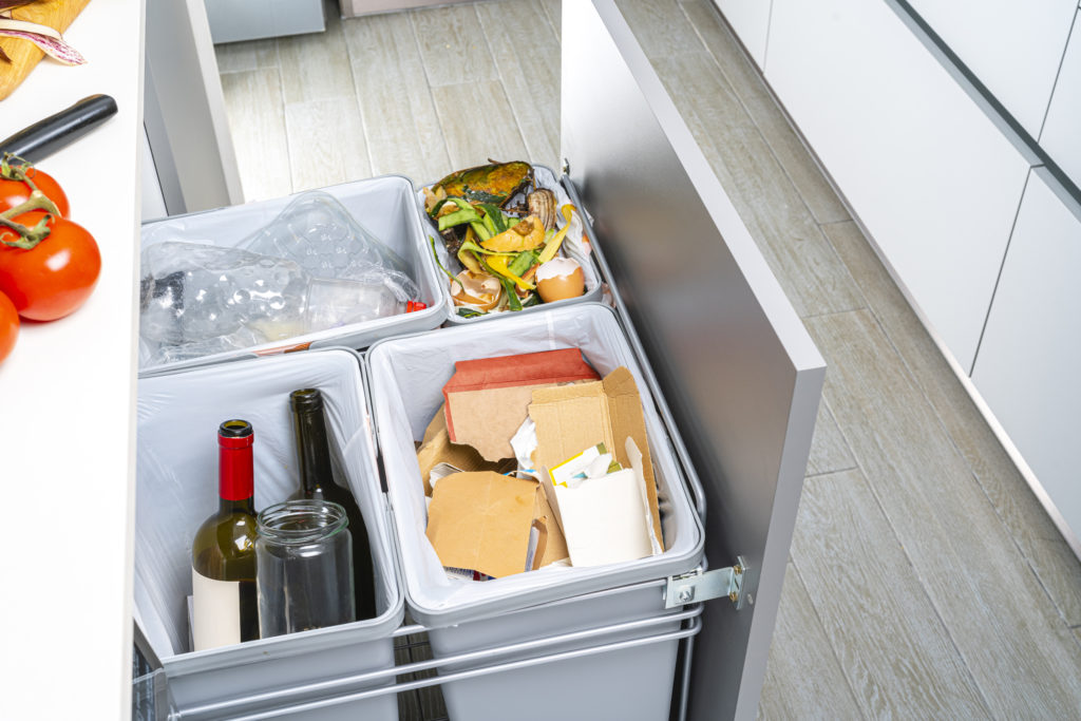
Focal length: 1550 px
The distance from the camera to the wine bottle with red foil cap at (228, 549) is 5.1 ft.
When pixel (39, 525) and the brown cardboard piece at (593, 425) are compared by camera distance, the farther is the brown cardboard piece at (593, 425).
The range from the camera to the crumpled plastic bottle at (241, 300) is 5.9 ft.
